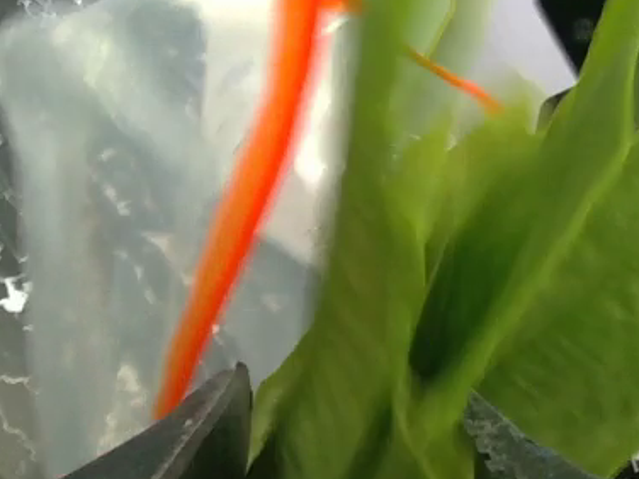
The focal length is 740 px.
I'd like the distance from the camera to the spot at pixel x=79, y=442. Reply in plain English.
About 42.9 cm.

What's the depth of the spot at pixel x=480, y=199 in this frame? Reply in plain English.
About 14.0 cm.

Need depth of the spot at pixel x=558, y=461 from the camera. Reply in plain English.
Roughly 9.2 cm from the viewpoint.

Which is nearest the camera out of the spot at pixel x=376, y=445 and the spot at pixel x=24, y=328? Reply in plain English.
The spot at pixel x=376, y=445 is closest.

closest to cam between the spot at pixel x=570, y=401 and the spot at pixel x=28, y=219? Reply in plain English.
That's the spot at pixel x=570, y=401.

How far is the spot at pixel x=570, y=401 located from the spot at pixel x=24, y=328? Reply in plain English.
Roughly 37.6 cm.

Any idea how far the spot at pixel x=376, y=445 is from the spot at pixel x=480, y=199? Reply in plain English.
It's about 5.0 cm.

